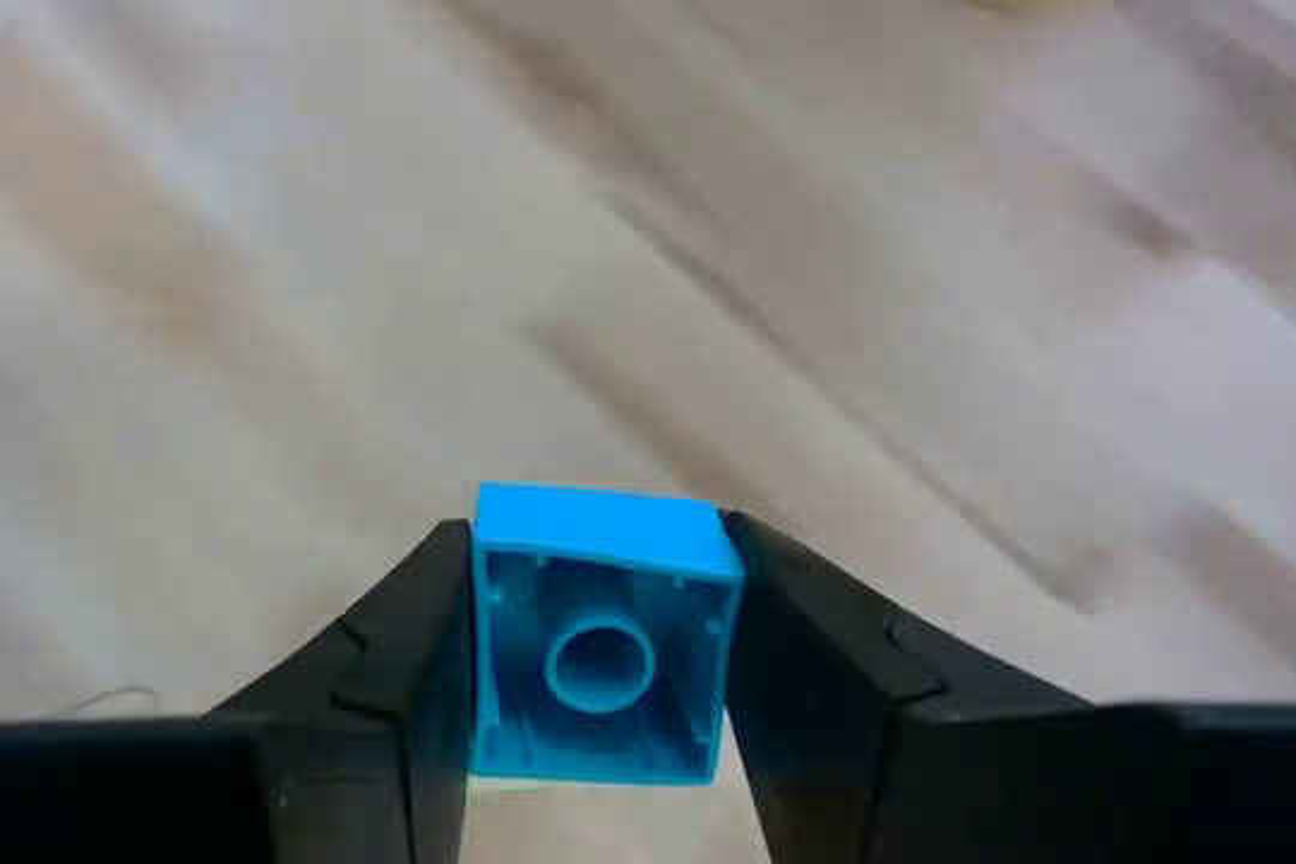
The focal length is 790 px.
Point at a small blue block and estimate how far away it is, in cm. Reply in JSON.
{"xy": [606, 630], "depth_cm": 9.6}
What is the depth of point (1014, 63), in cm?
19.9
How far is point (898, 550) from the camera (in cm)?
20.3
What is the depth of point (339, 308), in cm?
23.1
